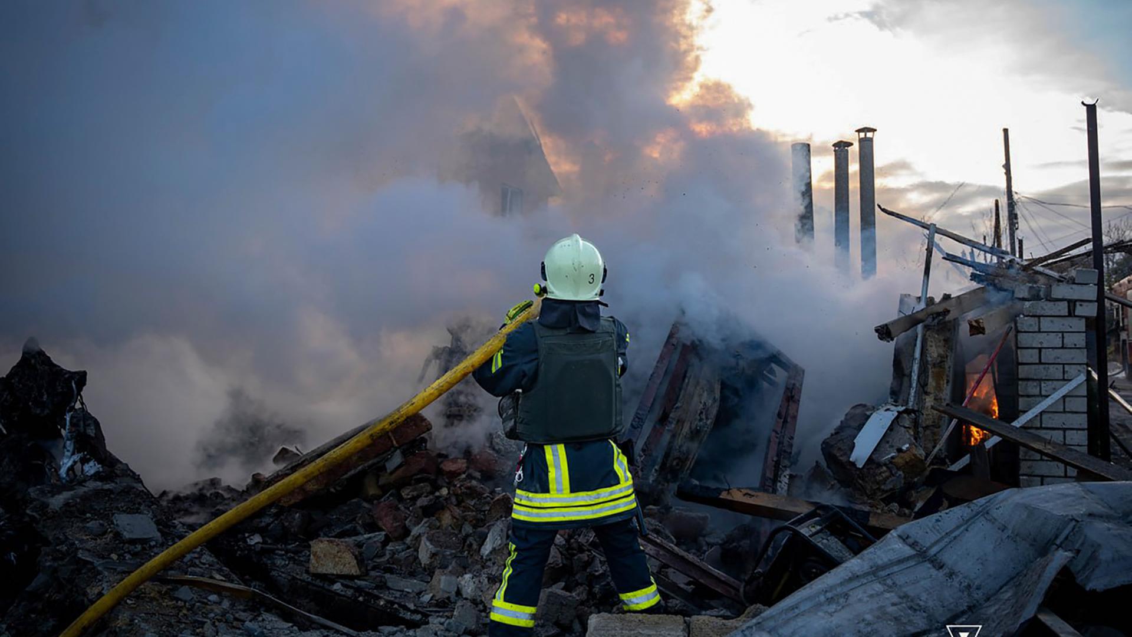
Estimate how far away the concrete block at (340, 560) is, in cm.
446.5
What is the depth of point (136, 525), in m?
4.125
